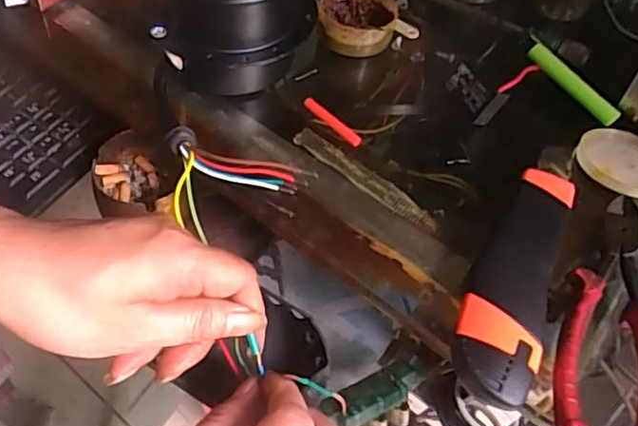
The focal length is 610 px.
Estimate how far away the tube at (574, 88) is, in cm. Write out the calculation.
Opposite edges: (529, 47), (615, 122)
True size ~ 7.3 cm
Size in the image = sqrt((615 - 529)**2 + (122 - 47)**2) = 114 px
Depth = focal length * true size / size in the image = 610 * 7.3 / 114 = 39.1 cm
